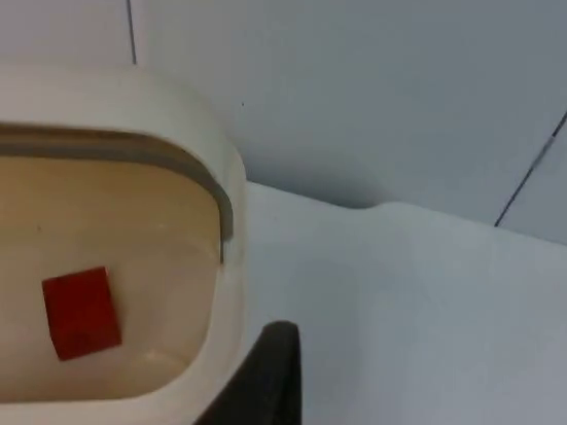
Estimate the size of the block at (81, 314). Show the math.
True span ≈ 6.7 cm
Edges: (71, 274), (91, 353)
Span in pixels = sqrt((91 - 71)^2 + (353 - 274)^2) = 81 px
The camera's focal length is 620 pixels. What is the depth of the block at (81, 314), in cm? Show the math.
Distance from the camera = focal length * true span / span in pixels = 620 * 6.7 / 81 = 51.3 cm
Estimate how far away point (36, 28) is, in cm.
60.1
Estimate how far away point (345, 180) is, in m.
0.69
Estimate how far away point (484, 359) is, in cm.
59.3
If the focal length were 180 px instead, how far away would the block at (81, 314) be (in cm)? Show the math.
Distance from the camera = focal length * true span / span in pixels = 180 * 6.7 / 81 = 14.9 cm
